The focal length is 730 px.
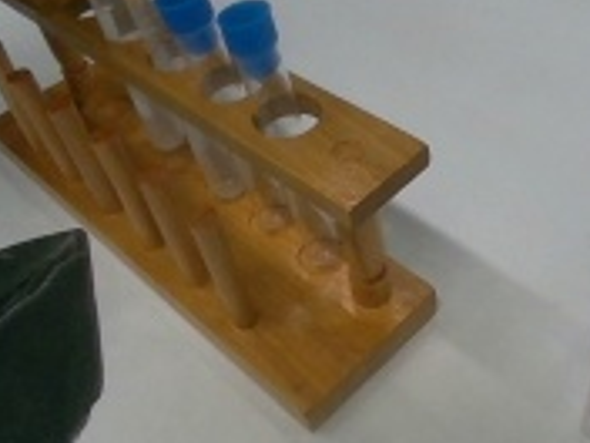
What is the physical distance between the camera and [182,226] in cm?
26.3

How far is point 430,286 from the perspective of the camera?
0.27 meters

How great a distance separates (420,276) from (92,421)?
130mm

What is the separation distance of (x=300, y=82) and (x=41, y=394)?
18.4 centimetres

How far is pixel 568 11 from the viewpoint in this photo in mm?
400

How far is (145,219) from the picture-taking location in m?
0.29

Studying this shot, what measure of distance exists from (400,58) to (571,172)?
4.84 inches

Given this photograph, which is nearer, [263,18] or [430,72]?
[263,18]

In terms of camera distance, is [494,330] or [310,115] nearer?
[310,115]

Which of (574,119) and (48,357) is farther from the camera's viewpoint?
(574,119)

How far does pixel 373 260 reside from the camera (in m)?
0.25

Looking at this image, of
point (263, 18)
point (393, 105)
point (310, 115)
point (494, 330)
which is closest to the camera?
point (263, 18)

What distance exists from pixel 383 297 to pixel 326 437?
53mm

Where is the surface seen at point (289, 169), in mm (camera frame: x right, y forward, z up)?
(-1, 221, 16)

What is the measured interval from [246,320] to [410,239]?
0.08 meters

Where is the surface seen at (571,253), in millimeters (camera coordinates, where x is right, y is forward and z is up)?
(112, 285, -13)

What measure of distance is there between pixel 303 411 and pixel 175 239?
7.5cm

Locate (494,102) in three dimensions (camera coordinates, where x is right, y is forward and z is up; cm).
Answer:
(10.0, 35.6, 6.0)

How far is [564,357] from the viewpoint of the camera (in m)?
0.26

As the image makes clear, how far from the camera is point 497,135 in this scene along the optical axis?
339 mm

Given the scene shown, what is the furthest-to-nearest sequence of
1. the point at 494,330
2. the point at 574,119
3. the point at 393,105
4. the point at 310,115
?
the point at 393,105
the point at 574,119
the point at 494,330
the point at 310,115

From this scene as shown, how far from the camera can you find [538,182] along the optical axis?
315 mm

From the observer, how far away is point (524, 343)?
26.1 centimetres
